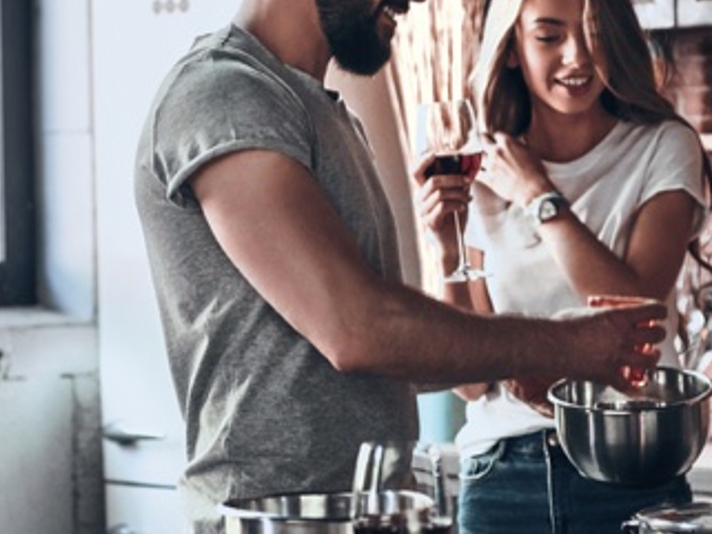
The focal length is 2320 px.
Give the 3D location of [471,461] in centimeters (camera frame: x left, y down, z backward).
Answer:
(-18, 31, -366)

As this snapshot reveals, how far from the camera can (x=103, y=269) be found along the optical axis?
225 inches

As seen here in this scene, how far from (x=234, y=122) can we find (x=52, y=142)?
3309 millimetres

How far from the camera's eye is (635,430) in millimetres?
2902

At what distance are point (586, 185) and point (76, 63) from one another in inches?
93.6

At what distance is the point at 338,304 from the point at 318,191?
145 mm

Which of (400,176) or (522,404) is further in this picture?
(400,176)

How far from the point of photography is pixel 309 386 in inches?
109

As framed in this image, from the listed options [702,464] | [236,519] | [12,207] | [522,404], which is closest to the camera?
[236,519]

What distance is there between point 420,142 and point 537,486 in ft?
5.14

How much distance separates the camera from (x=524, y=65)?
12.5 feet

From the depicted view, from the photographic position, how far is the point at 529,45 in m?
3.81

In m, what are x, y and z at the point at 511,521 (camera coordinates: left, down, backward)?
(-0.24, 0.39, -3.58)

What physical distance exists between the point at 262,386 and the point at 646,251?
1077mm

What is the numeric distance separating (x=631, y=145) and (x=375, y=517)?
1743 millimetres

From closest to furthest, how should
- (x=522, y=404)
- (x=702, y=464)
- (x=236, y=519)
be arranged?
(x=236, y=519), (x=522, y=404), (x=702, y=464)

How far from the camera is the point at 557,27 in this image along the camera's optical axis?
3.78 metres

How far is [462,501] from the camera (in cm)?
365

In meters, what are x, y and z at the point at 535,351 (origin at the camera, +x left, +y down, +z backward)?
(-0.21, 0.10, -2.77)

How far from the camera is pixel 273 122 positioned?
270 centimetres

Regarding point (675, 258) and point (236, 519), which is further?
point (675, 258)

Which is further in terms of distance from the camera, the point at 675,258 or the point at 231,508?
the point at 675,258

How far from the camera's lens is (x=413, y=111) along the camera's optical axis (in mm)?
5514
